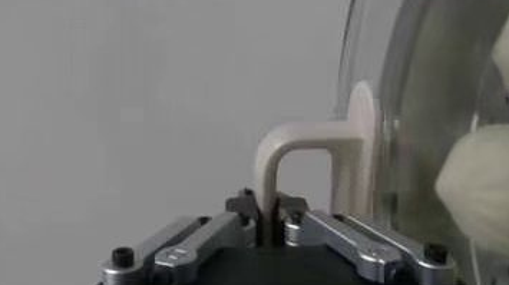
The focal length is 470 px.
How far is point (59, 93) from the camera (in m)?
0.524
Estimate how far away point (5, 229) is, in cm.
54.4
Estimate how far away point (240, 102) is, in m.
0.514
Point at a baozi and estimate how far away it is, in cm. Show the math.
Pixel: (498, 184)
Edge pixels: (498, 125), (498, 252)
Size in the image = 252 - 125 = 127 px
Real size ≈ 7.7 cm
Distance from the camera = focal length · real size / size in the image = 470 · 7.7 / 127 = 28.5 cm
